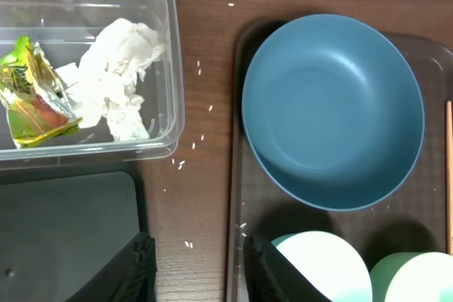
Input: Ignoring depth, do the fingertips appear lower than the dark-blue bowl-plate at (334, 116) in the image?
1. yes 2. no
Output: 1
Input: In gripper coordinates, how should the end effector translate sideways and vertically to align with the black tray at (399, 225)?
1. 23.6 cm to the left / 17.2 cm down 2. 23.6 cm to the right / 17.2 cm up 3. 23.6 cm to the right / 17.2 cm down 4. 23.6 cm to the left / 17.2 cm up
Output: 3
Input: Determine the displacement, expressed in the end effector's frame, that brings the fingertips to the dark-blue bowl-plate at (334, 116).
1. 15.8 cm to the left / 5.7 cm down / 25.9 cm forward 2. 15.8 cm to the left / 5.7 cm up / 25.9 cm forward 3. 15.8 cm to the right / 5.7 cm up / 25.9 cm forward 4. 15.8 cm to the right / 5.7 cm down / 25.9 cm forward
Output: 4
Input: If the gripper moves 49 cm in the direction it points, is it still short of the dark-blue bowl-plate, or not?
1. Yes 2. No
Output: 2
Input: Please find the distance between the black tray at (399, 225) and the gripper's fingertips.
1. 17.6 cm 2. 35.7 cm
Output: 2
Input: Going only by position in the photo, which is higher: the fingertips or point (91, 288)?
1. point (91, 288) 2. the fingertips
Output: 2
